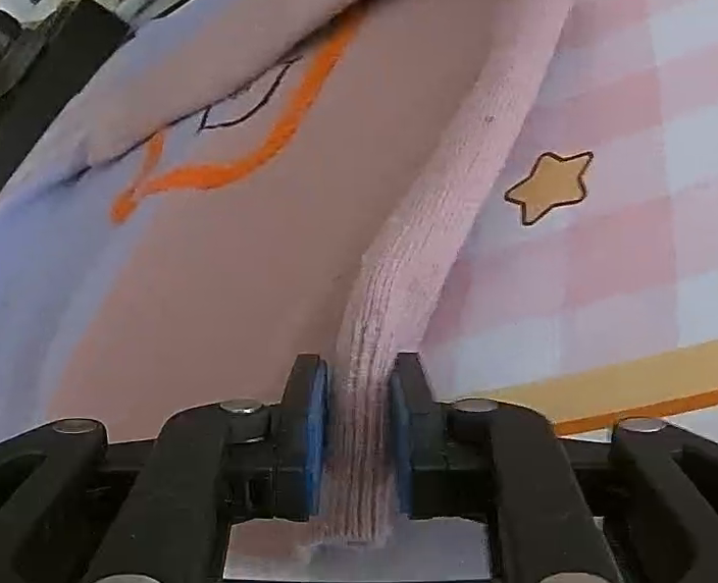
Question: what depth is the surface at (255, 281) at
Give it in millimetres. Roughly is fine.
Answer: About 220 mm from the camera.

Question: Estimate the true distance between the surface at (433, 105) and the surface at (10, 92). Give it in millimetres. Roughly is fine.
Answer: Approximately 621 mm.

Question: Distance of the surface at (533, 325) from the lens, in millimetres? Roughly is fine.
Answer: 164 mm or so.

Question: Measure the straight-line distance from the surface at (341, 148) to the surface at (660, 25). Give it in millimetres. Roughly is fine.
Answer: Around 114 mm.

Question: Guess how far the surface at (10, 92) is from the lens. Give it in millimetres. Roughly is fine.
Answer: Its depth is about 709 mm.

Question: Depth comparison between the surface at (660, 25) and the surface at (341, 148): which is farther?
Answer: The surface at (341, 148) sits farther back.

